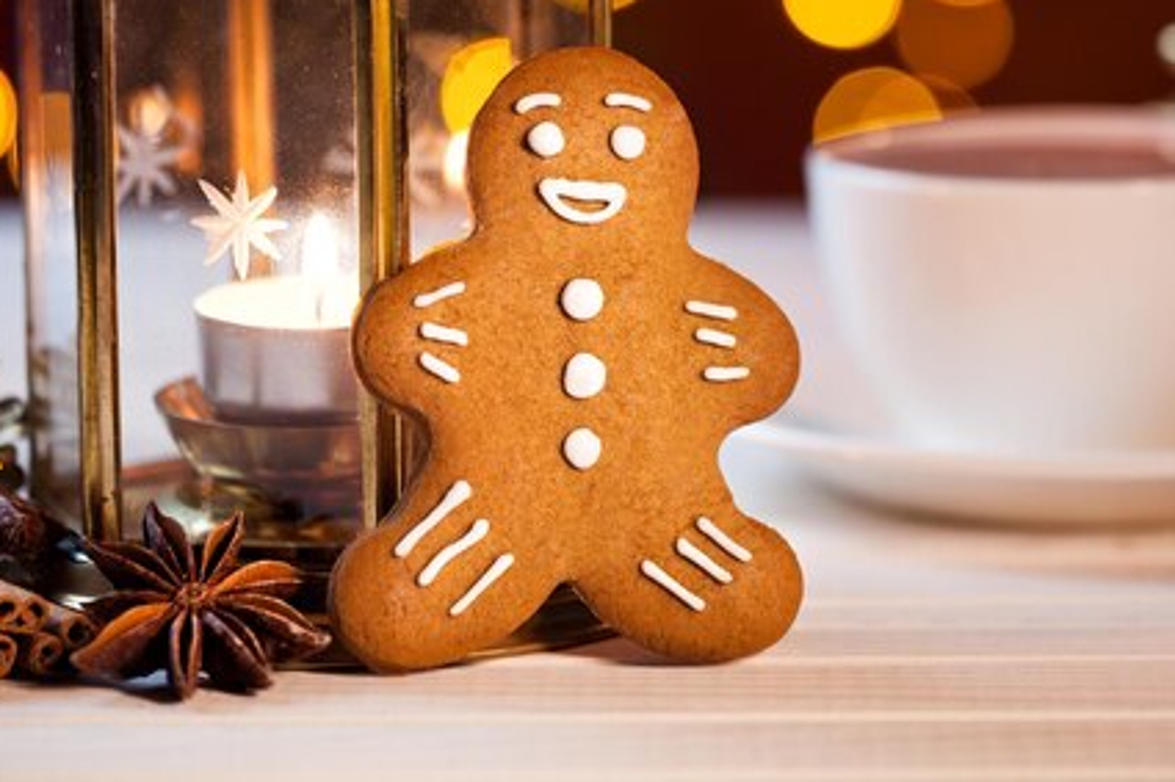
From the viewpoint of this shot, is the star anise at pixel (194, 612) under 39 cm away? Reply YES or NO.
NO
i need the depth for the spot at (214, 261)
The camera is 72.0 cm from the spot at (214, 261).
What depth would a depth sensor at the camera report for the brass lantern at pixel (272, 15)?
Somewhere near 72.3 cm.
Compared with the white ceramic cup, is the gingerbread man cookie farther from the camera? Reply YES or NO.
NO
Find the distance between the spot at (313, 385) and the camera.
Looks like 72.5 cm.
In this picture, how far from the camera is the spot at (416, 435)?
72.0 cm.
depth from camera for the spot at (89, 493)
Roughly 72.4 cm from the viewpoint.
